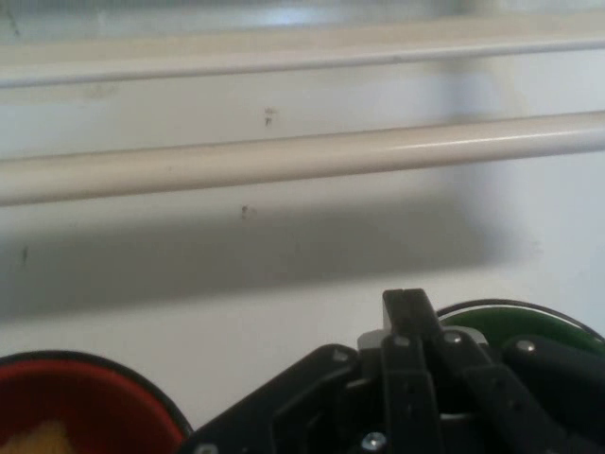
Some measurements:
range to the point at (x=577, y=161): 41.0 centimeters
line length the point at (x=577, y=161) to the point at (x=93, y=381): 34.6 centimeters
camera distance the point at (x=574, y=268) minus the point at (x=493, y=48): 15.1 centimeters
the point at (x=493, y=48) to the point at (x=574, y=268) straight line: 20.6 centimeters
